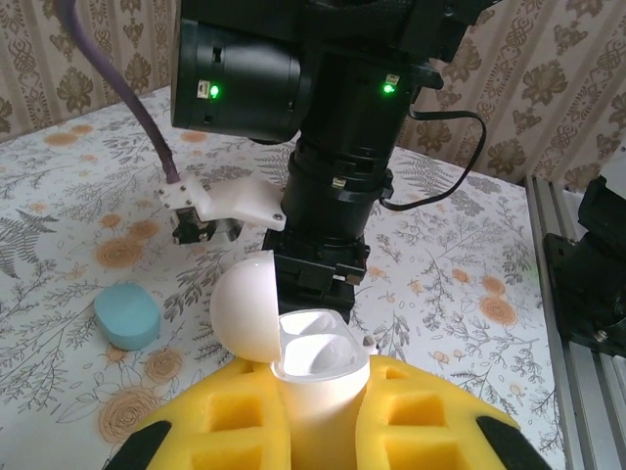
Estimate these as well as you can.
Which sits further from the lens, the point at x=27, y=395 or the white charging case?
point at x=27, y=395
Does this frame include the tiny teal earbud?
no
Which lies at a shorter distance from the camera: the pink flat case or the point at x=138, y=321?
no pink flat case in this image
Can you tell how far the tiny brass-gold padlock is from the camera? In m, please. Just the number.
not in frame
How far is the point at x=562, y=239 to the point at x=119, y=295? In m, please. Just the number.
0.557
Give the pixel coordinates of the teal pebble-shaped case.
x=127, y=315
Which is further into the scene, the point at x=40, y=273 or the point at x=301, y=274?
point at x=40, y=273
